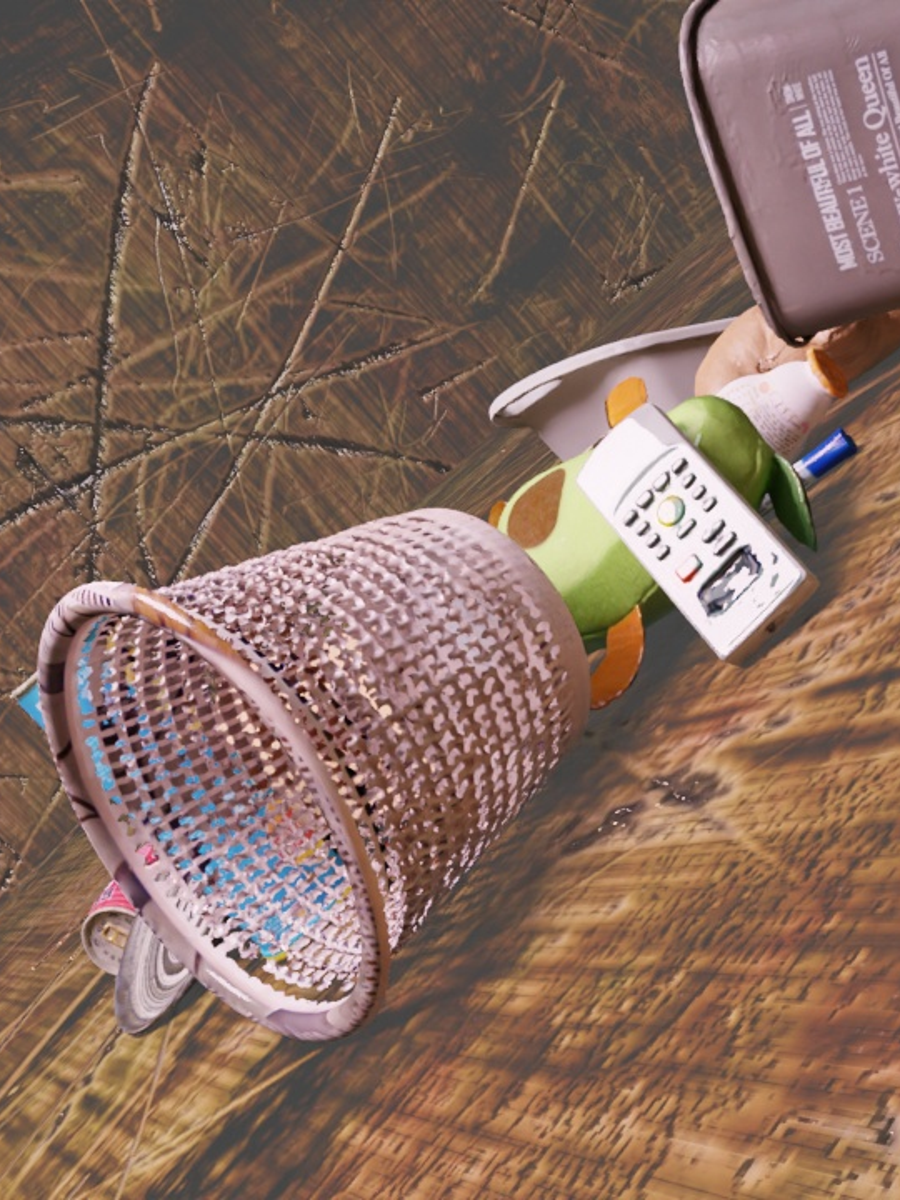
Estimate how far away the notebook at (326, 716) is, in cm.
95.2
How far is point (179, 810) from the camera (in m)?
0.828
